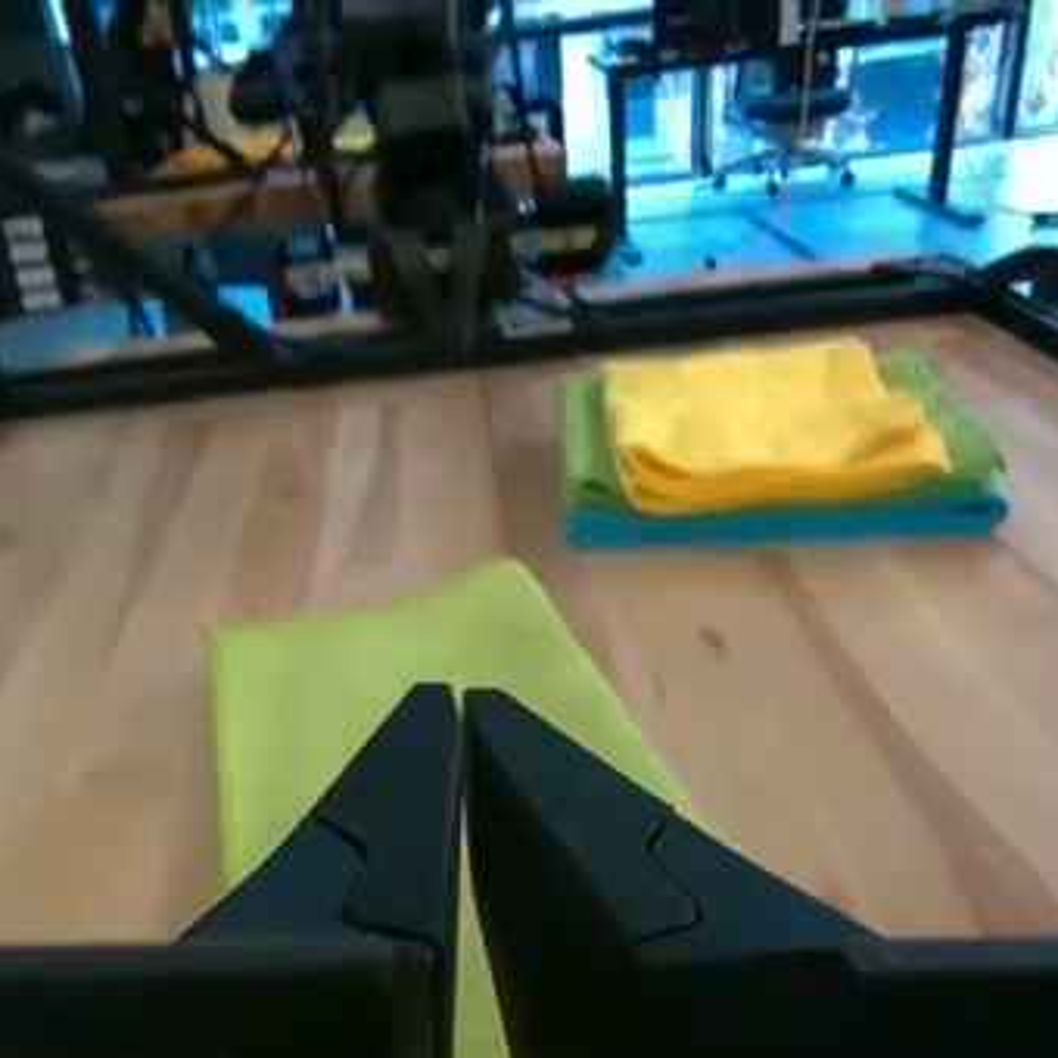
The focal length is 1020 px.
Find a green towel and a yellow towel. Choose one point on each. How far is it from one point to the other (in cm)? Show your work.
Green towel: pixel (312, 673), depth ~ 42.0 cm
Yellow towel: pixel (748, 424), depth ~ 50.7 cm
Difference across the image ~ 24.0 cm
Depth difference = 50.7 - 42.0 = 8.7 cm
Straight-line distance = sqrt(difference across the image**2 + depth difference**2) = sqrt(24.0**2 + 8.7**2) = 25.5 cm
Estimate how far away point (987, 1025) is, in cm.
3.7
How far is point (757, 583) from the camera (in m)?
0.440
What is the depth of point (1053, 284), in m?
0.695
